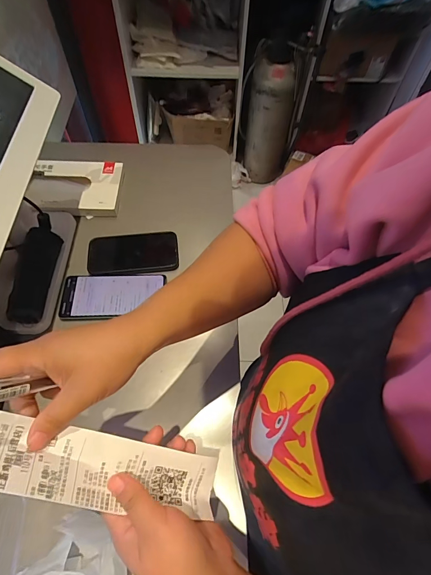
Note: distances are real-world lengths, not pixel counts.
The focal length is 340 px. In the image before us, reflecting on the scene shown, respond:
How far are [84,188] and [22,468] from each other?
51.8 centimetres

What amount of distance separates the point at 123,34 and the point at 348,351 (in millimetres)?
1545

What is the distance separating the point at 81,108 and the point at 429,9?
1.388m

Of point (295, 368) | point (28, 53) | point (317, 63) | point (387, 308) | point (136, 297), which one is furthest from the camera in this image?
point (317, 63)

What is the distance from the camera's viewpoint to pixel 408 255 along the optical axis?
7.69 inches

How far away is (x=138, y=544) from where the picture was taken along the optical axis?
237 millimetres

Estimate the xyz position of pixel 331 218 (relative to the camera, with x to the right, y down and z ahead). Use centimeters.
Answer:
(9.6, -5.7, 28.0)

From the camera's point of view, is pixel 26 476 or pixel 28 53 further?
pixel 28 53

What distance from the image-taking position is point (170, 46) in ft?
4.545

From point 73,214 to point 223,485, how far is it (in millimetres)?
502

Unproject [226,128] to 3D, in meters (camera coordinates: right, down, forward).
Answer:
(0.053, -0.764, 1.625)

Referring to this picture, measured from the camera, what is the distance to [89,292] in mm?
532

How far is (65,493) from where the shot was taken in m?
0.239

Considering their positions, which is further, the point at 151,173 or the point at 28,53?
the point at 28,53

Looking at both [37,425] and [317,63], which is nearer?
[37,425]

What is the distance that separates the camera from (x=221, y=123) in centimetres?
159.8

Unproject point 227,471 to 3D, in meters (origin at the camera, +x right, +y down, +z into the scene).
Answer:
(0.015, 0.230, 0.422)

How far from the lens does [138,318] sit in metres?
0.278

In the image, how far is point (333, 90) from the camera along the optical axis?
1.457m

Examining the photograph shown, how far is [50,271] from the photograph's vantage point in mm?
523

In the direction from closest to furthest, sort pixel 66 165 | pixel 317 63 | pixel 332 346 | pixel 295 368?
pixel 332 346
pixel 295 368
pixel 66 165
pixel 317 63

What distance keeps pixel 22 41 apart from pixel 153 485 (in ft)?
4.302

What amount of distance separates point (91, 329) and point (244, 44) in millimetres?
1478
